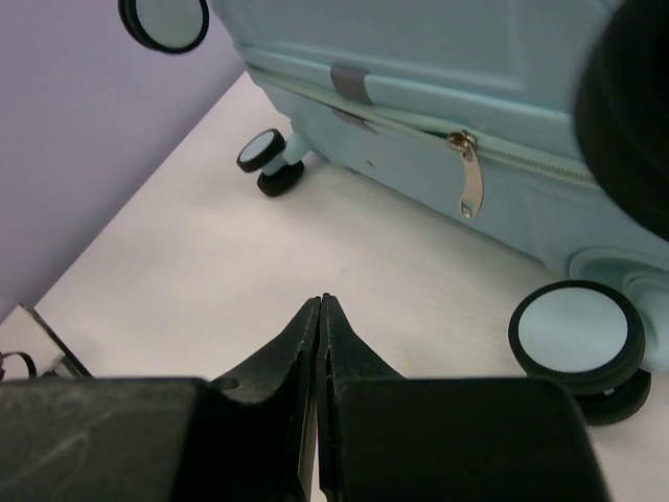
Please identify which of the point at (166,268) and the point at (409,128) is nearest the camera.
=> The point at (409,128)
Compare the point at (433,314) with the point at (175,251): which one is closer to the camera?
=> The point at (433,314)
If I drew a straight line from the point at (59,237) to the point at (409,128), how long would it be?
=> 548 millimeters
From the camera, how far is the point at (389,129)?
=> 251 millimeters
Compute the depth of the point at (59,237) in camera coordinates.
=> 573 millimeters
